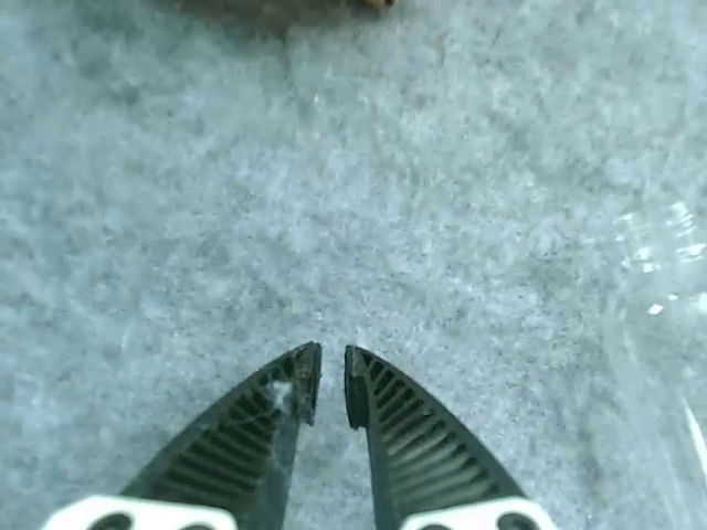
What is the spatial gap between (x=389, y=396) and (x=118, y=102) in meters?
0.097

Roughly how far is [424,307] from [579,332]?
0.047 m

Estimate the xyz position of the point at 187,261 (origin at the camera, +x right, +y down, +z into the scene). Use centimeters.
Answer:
(-4.5, -0.1, 12.6)

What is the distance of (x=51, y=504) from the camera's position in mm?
116

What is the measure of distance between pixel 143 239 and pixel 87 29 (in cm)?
5.5

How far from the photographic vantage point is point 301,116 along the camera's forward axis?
13.2cm

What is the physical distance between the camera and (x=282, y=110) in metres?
0.132

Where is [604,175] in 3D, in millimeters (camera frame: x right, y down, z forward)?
(71, -27, 148)

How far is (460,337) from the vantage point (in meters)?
0.138

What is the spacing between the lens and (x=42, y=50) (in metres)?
0.123

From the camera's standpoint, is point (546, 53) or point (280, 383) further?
point (546, 53)

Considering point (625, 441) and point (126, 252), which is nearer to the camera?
point (126, 252)

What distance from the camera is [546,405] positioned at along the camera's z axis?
14.1 centimetres

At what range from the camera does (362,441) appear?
13.1cm

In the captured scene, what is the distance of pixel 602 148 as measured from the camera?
148 millimetres

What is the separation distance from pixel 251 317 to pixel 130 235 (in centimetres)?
3.6

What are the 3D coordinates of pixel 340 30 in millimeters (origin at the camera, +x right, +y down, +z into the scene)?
(-7, -64, 136)

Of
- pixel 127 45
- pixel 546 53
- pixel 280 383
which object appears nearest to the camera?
pixel 280 383

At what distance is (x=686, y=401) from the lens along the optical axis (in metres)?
0.149

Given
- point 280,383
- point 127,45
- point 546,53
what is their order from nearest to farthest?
1. point 280,383
2. point 127,45
3. point 546,53

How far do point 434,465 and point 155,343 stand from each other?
0.075m

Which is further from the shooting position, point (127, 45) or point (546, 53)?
point (546, 53)

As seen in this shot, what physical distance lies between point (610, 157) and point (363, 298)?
85 millimetres
